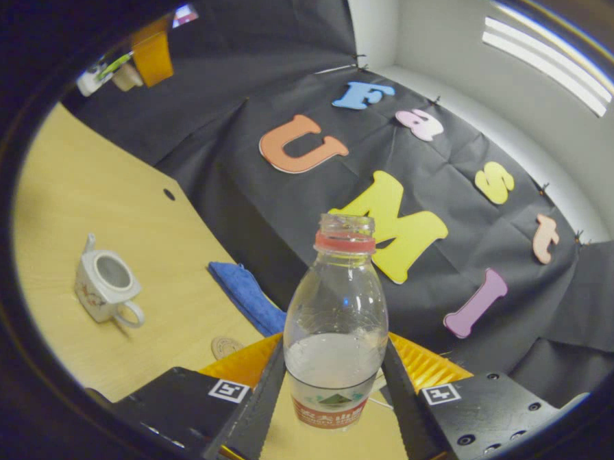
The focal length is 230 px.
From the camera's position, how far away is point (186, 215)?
0.685 meters

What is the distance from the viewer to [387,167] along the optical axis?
2.609 ft

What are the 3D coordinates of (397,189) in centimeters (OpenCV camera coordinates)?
(32.8, -17.4, 75.1)

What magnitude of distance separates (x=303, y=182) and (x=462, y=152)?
78.5 cm

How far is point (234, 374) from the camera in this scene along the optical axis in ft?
0.266

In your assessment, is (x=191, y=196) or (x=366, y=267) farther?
(x=191, y=196)

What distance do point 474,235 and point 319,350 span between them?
82.9 cm

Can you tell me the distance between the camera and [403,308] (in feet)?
1.976

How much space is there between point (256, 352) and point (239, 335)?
28.2 cm

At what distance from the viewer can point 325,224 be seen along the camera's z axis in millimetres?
115

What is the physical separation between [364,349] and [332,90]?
1.404m

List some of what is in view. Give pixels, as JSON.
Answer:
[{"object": "water bottle", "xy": [335, 329]}]

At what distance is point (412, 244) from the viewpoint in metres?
0.667

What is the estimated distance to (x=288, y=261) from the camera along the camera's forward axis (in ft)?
2.281

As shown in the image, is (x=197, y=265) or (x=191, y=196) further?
(x=191, y=196)

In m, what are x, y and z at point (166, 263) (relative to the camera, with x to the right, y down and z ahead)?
(-0.295, 0.074, 0.386)

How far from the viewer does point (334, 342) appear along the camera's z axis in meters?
0.097

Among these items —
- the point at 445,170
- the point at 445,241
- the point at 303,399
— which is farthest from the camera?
the point at 445,170
